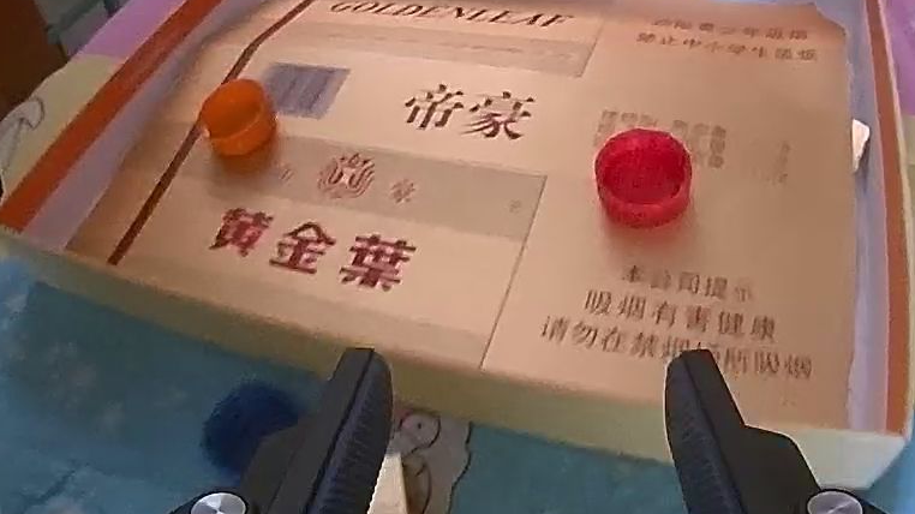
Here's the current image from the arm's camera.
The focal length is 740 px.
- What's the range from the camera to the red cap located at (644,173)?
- Close to 23.7 centimeters.
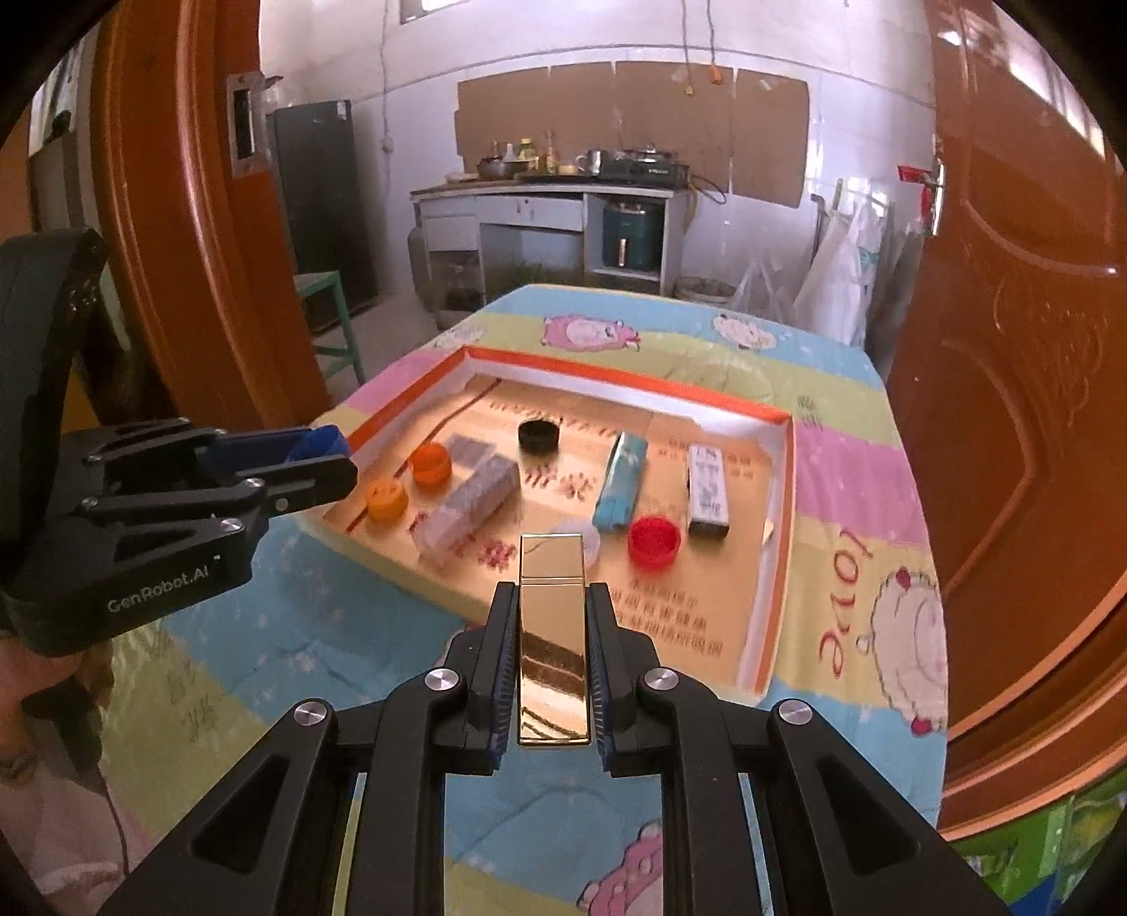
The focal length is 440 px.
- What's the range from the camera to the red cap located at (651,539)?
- Close to 24.3 centimeters.
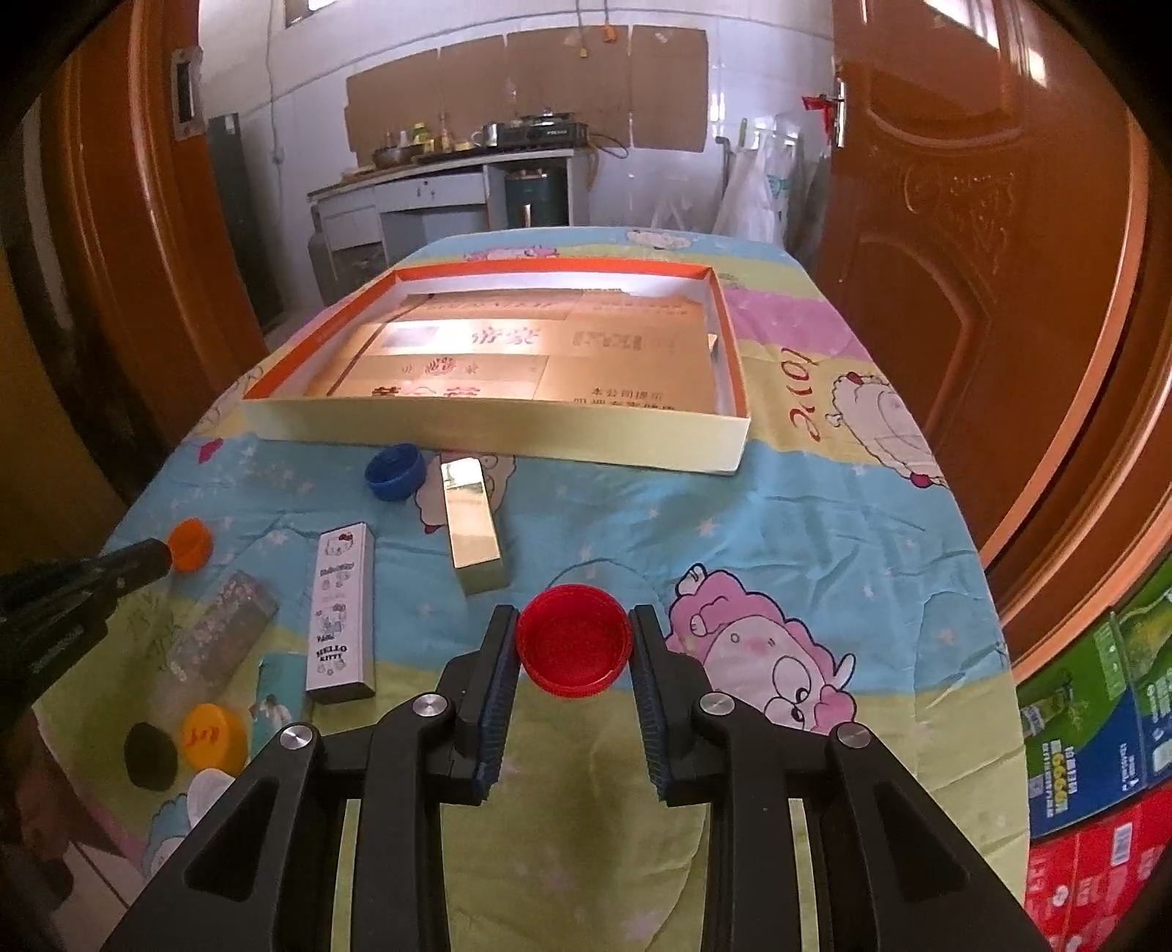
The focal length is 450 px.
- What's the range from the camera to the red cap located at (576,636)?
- Close to 11.1 centimeters.
